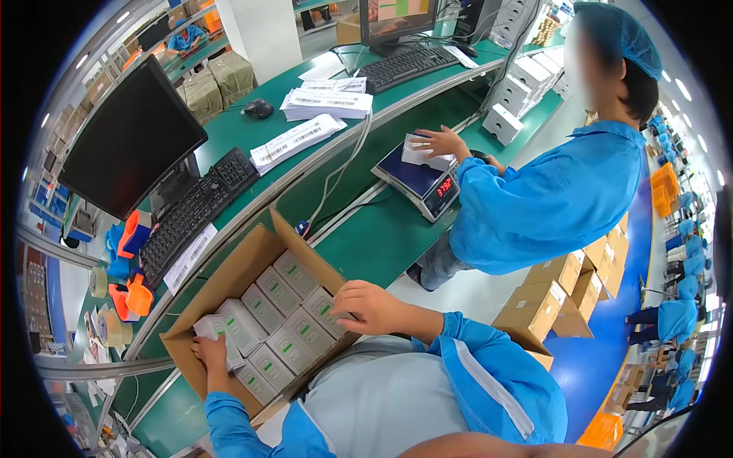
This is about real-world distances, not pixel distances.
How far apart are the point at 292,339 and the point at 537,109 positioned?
185.2 cm

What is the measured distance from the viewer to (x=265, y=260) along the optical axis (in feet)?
2.262

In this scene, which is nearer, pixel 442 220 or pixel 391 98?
pixel 391 98

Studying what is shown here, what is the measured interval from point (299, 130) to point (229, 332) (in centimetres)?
61.5

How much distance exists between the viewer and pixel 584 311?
40.41 inches

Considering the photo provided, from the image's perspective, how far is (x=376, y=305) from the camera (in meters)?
0.409

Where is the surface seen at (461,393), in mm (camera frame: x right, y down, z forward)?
(106, 180, 223)

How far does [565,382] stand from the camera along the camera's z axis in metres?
1.270

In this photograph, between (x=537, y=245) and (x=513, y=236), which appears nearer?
(x=537, y=245)

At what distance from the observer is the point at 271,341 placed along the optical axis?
61.2cm

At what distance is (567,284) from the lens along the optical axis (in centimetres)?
107.7

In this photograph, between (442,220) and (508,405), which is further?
(442,220)

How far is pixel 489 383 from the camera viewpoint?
0.668 feet

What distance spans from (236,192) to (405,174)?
595 mm

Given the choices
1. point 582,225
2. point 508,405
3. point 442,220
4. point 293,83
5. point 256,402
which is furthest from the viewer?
point 442,220

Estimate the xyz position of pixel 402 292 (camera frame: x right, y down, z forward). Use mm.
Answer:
(231, 391, 1827)

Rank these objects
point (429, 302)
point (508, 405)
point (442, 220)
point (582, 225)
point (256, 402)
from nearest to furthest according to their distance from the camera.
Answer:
point (508, 405), point (582, 225), point (256, 402), point (442, 220), point (429, 302)

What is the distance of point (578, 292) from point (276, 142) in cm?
177.4

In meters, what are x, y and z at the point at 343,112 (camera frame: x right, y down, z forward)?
(-0.075, -0.327, 0.521)

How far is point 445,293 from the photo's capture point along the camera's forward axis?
146.7 cm

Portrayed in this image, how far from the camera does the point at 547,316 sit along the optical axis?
1.065 metres

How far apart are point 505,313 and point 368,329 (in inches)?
54.33

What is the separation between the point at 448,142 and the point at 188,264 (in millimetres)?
817
